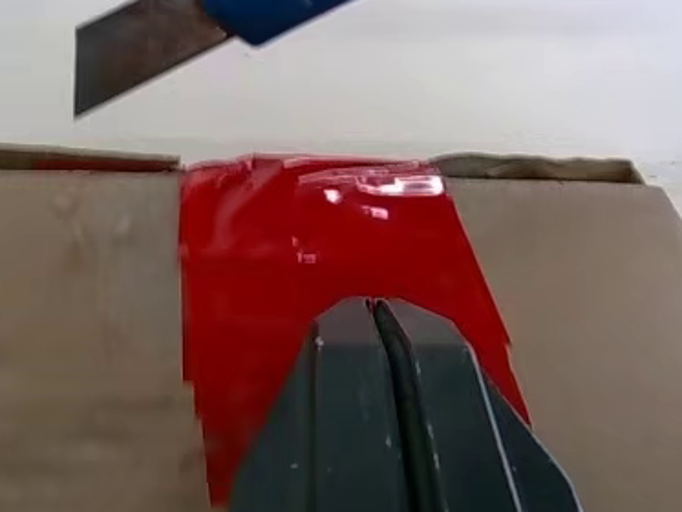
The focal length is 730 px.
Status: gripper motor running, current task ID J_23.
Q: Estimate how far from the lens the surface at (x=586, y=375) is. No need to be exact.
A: Roughly 4 inches
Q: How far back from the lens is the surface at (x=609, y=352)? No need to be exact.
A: Roughly 4 inches
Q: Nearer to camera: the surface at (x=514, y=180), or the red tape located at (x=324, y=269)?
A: The red tape located at (x=324, y=269)
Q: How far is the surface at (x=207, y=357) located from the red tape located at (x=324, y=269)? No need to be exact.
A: Roughly 1 inch
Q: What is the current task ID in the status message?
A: J_23
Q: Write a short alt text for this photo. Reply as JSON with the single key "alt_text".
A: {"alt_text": "A dark gripper over a cardboard surface with a shiny red strip on it, and a blue-handled blade at the top."}
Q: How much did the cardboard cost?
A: Can't tell from the photo
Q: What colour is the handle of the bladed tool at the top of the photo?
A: Blue
